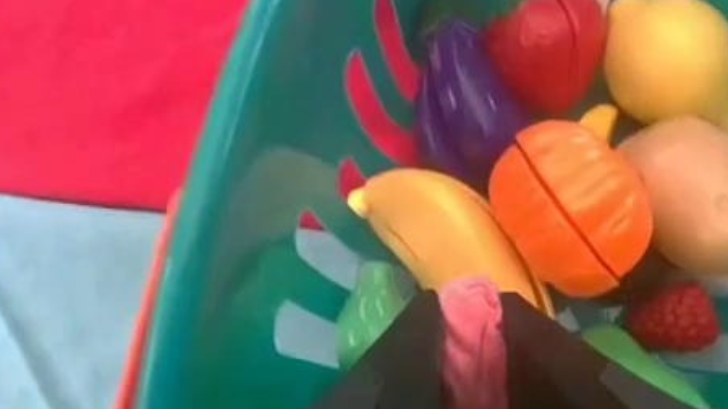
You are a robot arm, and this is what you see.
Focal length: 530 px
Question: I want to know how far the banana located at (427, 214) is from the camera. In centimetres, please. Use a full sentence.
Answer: In this image, the depth of the banana located at (427, 214) is roughly 16.7cm.

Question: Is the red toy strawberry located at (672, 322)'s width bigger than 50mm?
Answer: No.

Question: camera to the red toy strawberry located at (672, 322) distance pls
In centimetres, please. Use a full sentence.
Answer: The red toy strawberry located at (672, 322) sits 16.6cm from the camera.

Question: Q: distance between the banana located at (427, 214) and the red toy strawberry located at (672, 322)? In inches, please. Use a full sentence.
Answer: Between the banana located at (427, 214) and the red toy strawberry located at (672, 322), the distance is 3.3in.

